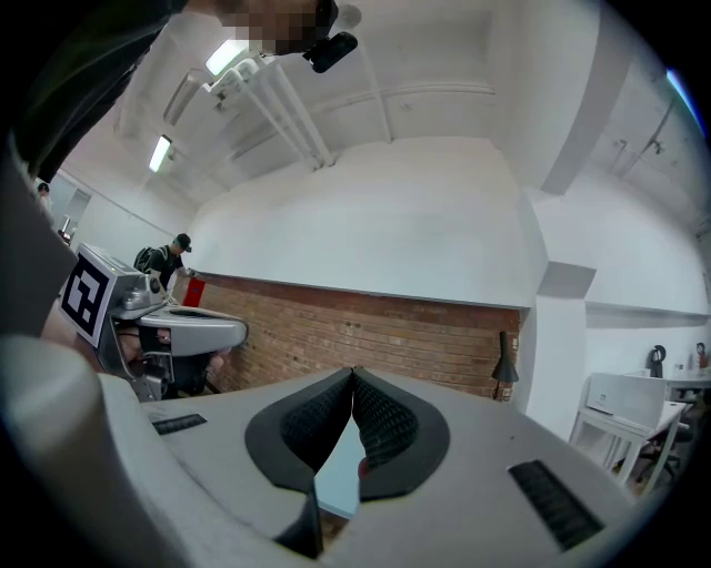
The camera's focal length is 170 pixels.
[request] From the camera, how far is pixel (313, 170)? Measure in m.
[reply] Close to 1.75 meters.
[request] From the camera, how far is pixel (330, 172)? Measure in m.
[reply] Close to 1.63 meters.
[request] From the camera, how far is pixel (219, 181)? Measure in m.
[reply] Close to 2.42 meters.
